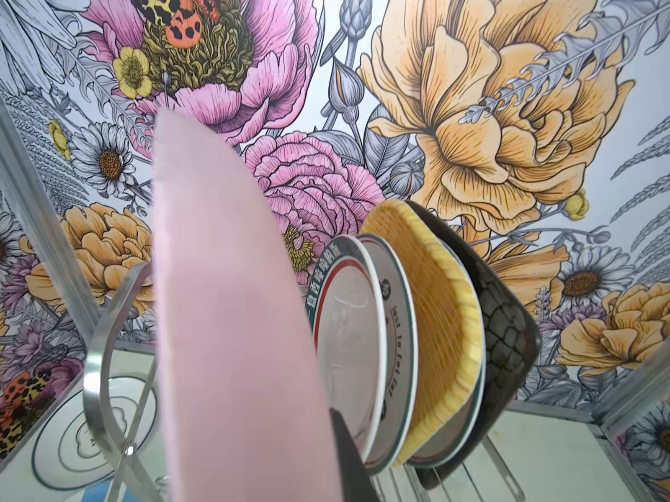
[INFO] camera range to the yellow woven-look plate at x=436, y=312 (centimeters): 21.1
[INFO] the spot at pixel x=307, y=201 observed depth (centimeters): 47.3
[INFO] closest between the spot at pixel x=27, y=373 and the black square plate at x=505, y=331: black square plate at x=505, y=331
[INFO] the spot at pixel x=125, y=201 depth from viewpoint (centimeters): 48.0
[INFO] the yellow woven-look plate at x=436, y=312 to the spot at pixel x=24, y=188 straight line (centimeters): 68.0
